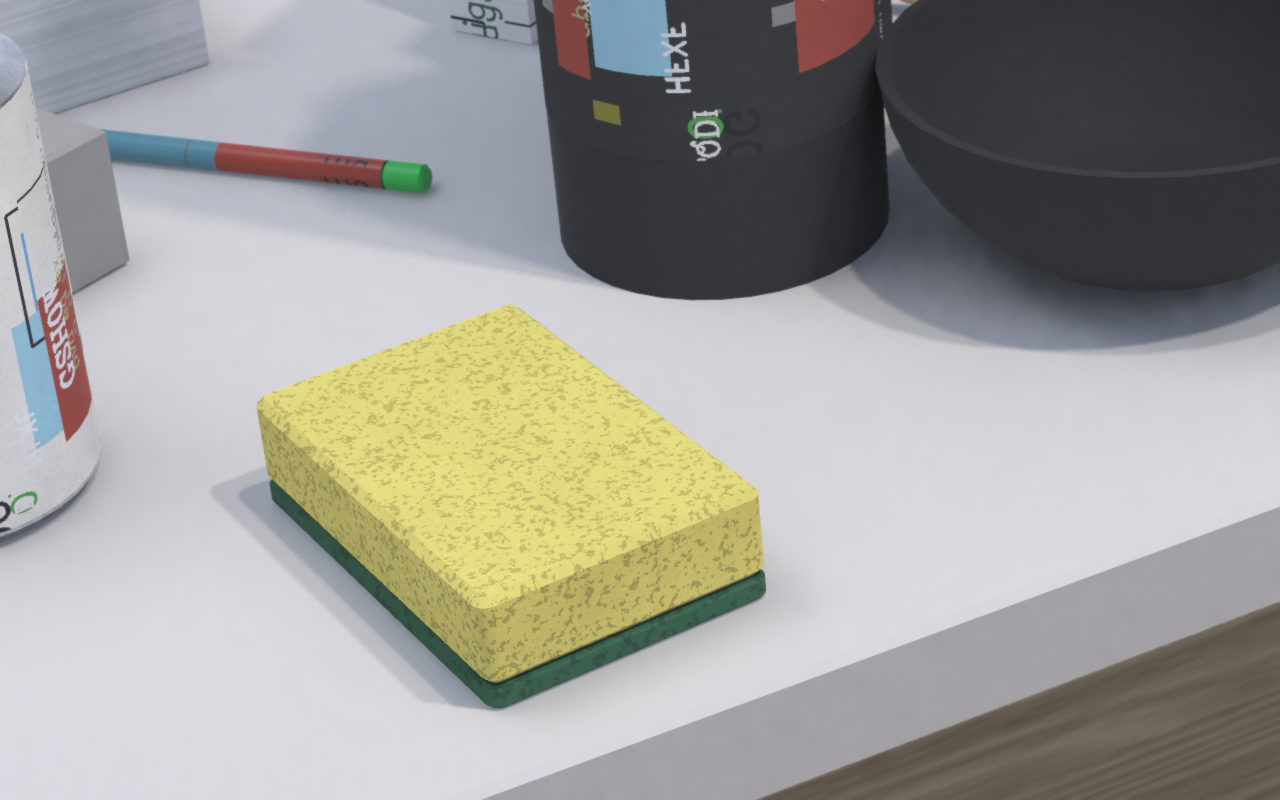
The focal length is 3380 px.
How far does the camera sit from the spot at pixel 694,436? A rough figure will do. Use a full sentence. -> The photo places the spot at pixel 694,436 at a depth of 807mm.
How far does the camera sit from the spot at pixel 283,290? A rough figure will do. Use a full sentence. -> The photo places the spot at pixel 283,290 at a depth of 888mm.
How far does the camera sit from the sponge @ 511,503? A rough figure will do. Use a full sentence. -> The photo places the sponge @ 511,503 at a depth of 735mm.
